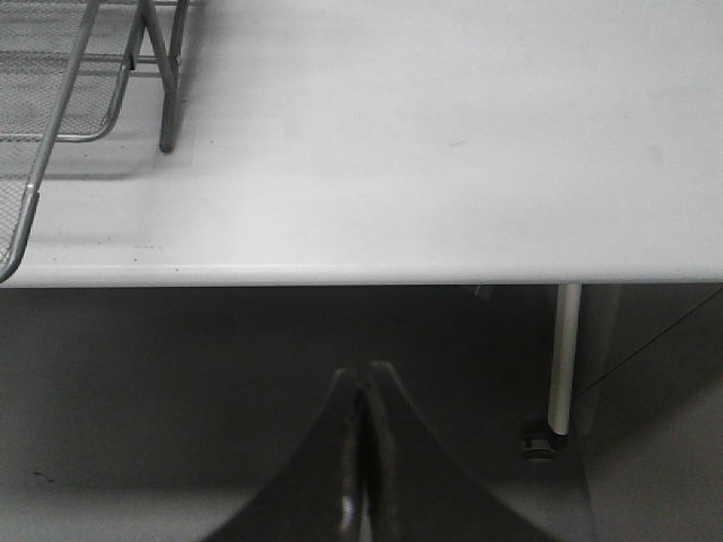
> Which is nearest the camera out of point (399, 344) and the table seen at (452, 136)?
The table seen at (452, 136).
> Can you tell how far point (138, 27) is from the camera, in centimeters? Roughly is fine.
43 cm.
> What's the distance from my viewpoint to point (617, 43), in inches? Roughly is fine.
22 in.
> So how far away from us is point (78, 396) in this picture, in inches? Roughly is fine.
43 in.
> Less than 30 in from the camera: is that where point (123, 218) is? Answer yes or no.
Yes.
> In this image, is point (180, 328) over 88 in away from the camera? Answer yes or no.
No.
